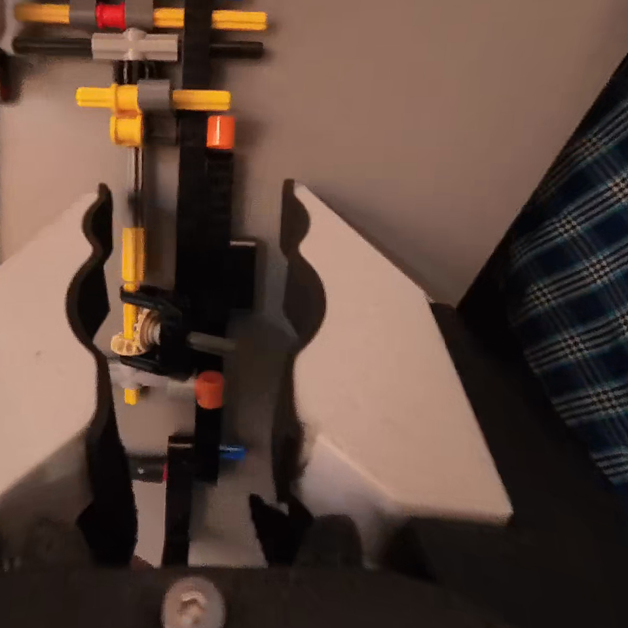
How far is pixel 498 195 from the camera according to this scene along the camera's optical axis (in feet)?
0.546

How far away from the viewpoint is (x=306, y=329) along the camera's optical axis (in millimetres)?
109

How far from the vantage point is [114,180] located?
0.148 metres

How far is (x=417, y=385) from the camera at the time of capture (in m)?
0.084

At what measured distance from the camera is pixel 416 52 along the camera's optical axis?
15.2 centimetres

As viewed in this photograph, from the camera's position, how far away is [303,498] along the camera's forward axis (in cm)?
8.1

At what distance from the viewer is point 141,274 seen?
0.148 meters

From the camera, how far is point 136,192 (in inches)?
5.65

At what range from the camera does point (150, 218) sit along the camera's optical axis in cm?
15.2

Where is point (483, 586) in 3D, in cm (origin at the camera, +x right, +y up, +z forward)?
(1.6, -2.7, 6.4)

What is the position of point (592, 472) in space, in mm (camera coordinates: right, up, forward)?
(90, -51, 216)

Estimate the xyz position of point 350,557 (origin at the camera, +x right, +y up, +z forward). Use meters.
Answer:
(0.003, -0.025, 0.062)
